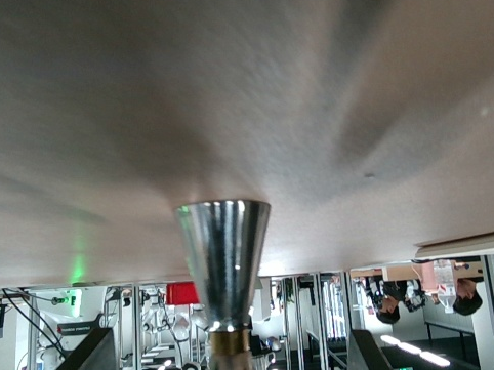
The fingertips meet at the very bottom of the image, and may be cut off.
Q: Let me know the depth of the jigger.
(A) 0.30 m
(B) 0.08 m
(C) 0.15 m
A: C
Q: What would it take, sideways and vertically, for the arm to point at the jigger?
(A) left by 0.00 m, then up by 0.05 m
(B) left by 0.00 m, then down by 0.05 m
A: A
